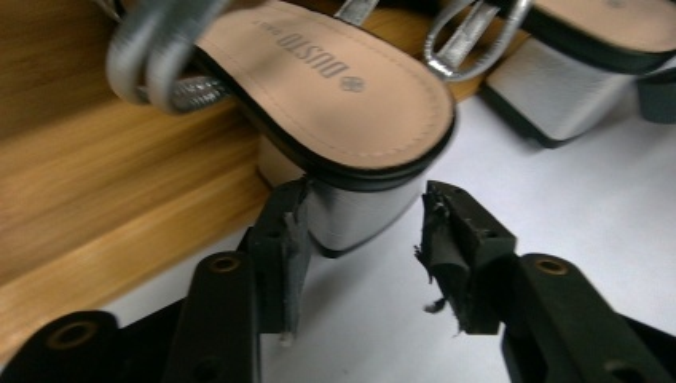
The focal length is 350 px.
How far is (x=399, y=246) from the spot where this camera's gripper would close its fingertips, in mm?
40

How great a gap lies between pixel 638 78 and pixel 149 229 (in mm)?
202

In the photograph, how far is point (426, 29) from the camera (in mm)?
204

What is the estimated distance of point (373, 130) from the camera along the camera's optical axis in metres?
0.080

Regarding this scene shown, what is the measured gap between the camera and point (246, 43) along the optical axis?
97 millimetres

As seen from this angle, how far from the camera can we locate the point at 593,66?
0.131 m

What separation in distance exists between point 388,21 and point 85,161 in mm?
171

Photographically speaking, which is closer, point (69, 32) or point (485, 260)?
point (485, 260)

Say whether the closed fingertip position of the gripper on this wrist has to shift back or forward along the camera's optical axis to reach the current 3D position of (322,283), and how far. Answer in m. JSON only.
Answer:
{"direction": "forward", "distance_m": 0.022}

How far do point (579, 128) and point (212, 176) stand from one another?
0.175 m

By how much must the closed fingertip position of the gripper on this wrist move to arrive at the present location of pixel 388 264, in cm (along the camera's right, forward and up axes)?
(1.1, 2.9, -2.2)

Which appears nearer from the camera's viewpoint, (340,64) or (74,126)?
(340,64)

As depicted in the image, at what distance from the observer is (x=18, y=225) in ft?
0.410

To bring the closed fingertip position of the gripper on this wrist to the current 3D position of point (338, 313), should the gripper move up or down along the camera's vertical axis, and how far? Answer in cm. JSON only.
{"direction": "down", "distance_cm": 3.9}

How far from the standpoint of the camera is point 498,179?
0.168m

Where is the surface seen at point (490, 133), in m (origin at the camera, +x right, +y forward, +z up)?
(0.079, 0.180, 0.031)

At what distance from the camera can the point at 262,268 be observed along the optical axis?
0.246 feet

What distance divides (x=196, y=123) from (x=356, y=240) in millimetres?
93

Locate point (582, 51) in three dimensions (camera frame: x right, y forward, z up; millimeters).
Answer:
(92, 129, 53)

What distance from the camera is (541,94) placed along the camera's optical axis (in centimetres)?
16.1

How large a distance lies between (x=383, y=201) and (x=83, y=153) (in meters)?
0.125

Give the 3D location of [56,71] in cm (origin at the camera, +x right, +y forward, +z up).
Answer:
(-13.0, 15.8, 5.6)

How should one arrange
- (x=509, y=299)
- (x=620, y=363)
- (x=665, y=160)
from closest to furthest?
1. (x=620, y=363)
2. (x=509, y=299)
3. (x=665, y=160)

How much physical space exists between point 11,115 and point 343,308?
0.160 meters

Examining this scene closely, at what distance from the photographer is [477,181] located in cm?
16.6

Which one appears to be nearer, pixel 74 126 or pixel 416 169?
pixel 416 169

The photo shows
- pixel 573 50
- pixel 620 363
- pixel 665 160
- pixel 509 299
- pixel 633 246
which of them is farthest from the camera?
pixel 665 160
